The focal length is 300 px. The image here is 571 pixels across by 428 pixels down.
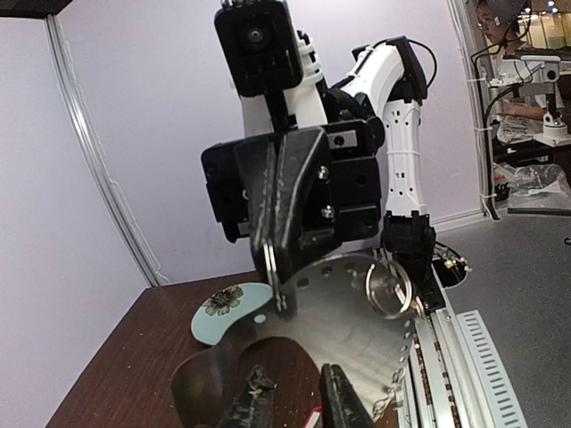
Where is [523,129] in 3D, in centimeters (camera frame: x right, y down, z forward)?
(107.8, -44.1, 108.2)

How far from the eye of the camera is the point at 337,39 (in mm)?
564

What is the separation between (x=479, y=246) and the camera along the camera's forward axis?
0.56 meters

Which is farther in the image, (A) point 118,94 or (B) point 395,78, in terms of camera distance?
(A) point 118,94

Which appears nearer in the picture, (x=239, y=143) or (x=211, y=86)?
(x=239, y=143)

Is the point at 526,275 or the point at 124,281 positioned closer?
the point at 526,275

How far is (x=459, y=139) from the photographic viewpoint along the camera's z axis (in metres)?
0.62

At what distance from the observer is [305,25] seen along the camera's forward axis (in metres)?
0.56

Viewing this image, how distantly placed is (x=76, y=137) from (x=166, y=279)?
53.9cm

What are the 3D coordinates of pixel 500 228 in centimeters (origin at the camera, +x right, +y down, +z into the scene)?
(47.9, 1.2, 58.6)

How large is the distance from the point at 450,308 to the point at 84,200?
925 mm

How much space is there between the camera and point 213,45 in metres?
0.60

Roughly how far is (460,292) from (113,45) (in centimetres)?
100.2

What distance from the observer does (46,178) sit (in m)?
0.59

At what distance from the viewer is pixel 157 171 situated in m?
0.76

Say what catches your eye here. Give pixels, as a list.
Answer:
- flat silver-grey oval keyring [348,325]

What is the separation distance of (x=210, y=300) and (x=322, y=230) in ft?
1.92

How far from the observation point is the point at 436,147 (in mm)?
635
